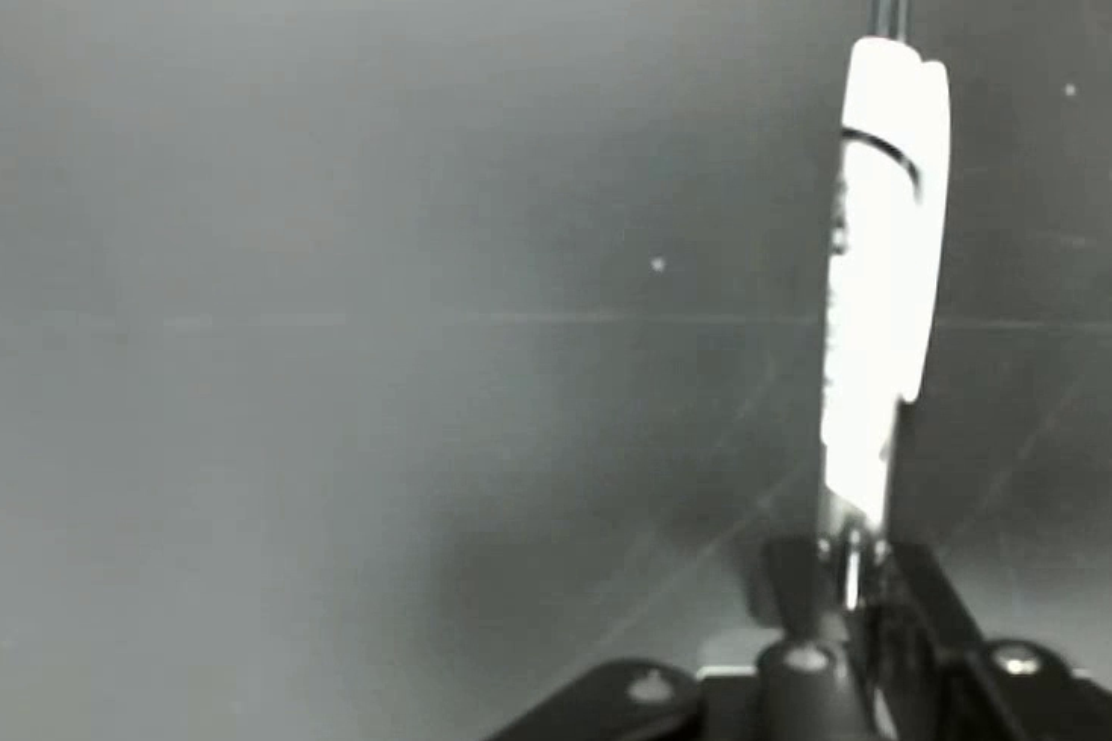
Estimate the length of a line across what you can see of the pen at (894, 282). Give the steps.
Actual span ≈ 1.5 cm
Endpoints: (829, 276), (936, 286)
Span in pixels = √((936 - 829)² + (286 - 276)²) = 107 px
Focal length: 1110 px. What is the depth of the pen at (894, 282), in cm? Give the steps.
Distance from the camera = focal length · actual span / span in pixels = 1110 · 1.5 / 107 = 15.6 cm
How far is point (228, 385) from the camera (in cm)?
17.7
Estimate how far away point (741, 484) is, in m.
0.177
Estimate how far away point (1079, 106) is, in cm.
16.3
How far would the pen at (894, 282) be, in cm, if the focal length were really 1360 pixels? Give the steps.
Distance from the camera = focal length · actual span / span in pixels = 1360 · 1.5 / 107 = 19.1 cm
